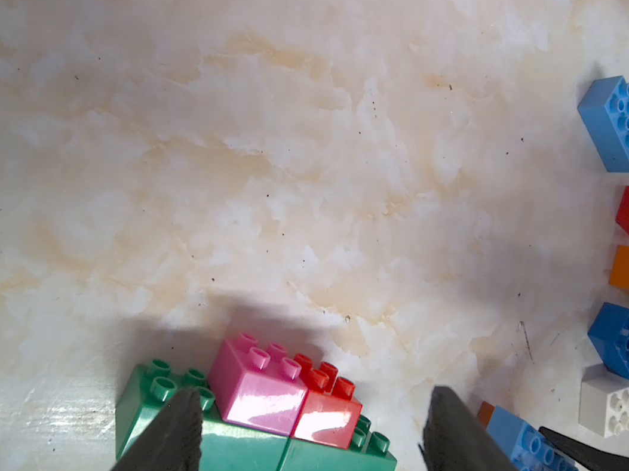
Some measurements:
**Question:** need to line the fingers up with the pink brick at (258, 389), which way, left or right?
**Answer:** left

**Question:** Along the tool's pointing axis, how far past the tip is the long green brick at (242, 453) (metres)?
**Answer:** 0.033 m

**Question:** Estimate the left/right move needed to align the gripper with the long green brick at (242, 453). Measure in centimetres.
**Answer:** left 2.5 cm

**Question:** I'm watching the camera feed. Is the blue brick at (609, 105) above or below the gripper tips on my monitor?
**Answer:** above

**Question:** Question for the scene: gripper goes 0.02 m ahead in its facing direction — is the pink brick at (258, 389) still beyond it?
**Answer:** yes

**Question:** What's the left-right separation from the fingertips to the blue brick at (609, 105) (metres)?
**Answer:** right 0.214 m

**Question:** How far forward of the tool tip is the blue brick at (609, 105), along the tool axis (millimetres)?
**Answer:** 216 mm

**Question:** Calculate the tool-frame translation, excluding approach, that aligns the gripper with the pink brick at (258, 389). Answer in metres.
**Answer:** left 0.019 m, down 0.049 m

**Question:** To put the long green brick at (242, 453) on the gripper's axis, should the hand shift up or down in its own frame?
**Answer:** down

